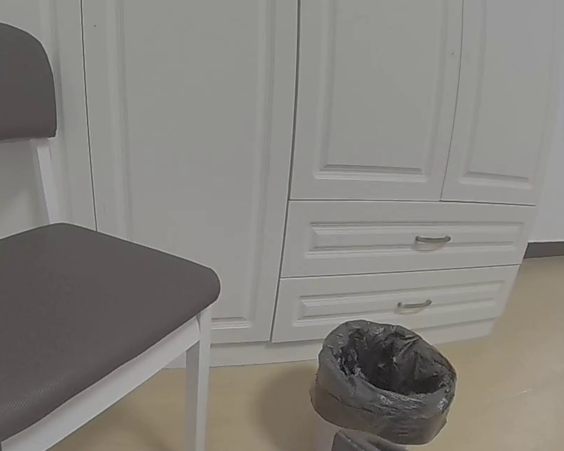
Where along the depth axis is point (319, 380), counting from the camera (millimetres)? Just the number.
611
What's the camera depth reading for point (33, 309) (millimetres)? Just the number.
316
please estimate depth for point (112, 220)
I need it in millimetres. Just the number.
677
Is it point (411, 382) or point (394, 207) that's farther from the camera?
point (394, 207)
